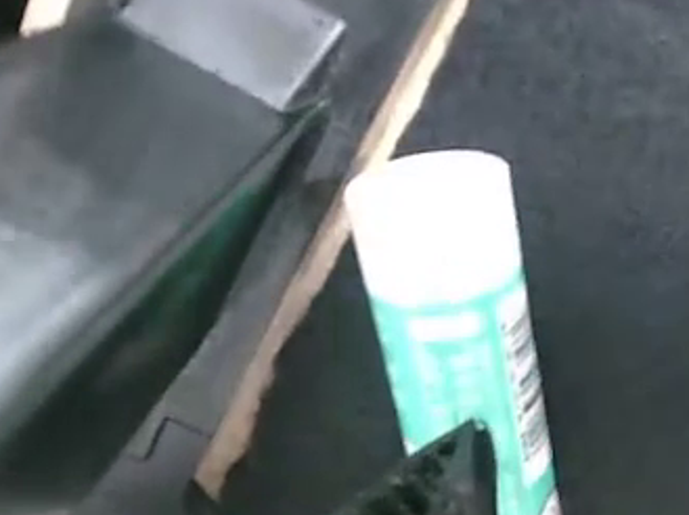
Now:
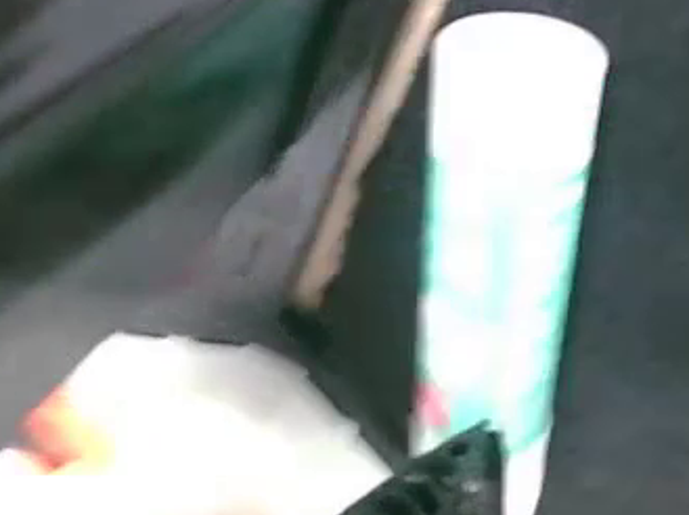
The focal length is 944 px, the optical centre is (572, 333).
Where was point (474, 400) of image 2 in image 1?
out of view
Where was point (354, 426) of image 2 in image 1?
out of view
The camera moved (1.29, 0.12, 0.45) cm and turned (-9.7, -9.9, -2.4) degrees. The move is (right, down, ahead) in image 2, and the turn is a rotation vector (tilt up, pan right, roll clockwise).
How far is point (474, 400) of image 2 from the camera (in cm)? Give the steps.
Match in image 1: out of view, so can't triangulate
Depth by eye ≈ 14.9 cm
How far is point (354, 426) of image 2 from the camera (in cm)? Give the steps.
Match in image 1: out of view, so can't triangulate
Depth by eye ≈ 17.3 cm
